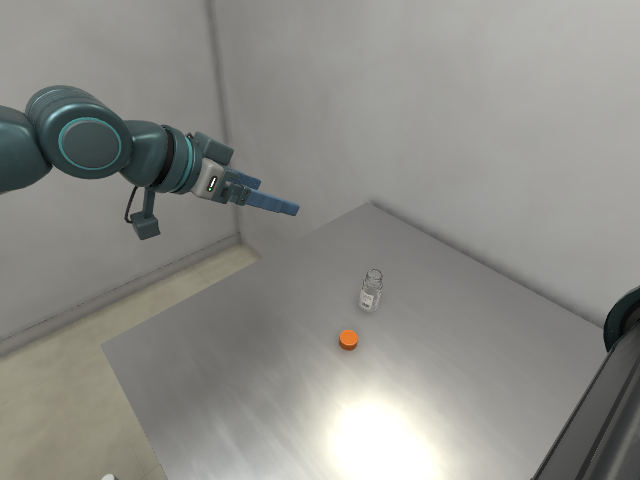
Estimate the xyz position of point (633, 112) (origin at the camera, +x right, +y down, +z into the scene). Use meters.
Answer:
(0.547, -0.222, 0.563)

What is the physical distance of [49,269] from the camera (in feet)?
4.480

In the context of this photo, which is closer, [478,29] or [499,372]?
[499,372]

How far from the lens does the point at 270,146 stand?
4.606ft

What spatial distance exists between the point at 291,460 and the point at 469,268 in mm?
631

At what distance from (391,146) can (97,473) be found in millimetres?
1442

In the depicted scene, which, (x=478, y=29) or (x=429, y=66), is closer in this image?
(x=478, y=29)

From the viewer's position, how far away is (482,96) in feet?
2.377

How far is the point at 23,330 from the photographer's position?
4.618ft

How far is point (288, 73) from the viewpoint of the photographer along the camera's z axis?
3.741 ft

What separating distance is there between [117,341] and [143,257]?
3.702 ft

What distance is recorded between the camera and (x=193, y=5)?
49.89 inches

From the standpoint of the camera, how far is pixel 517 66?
656mm

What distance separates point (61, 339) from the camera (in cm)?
147.1

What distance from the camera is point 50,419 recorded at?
1.212 meters

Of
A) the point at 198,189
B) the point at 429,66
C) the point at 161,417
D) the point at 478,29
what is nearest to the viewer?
the point at 198,189

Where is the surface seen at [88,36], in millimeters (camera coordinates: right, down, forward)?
(-787, -692, 1098)

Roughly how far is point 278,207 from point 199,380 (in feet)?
1.252

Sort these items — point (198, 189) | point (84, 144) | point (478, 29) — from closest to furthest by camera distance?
point (84, 144)
point (198, 189)
point (478, 29)

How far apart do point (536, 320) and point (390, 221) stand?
0.458 metres

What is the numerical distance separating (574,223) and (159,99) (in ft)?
4.870

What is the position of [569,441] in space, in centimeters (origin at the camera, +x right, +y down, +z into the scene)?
(8.5, 6.9, 11.0)

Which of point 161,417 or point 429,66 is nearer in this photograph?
point 161,417
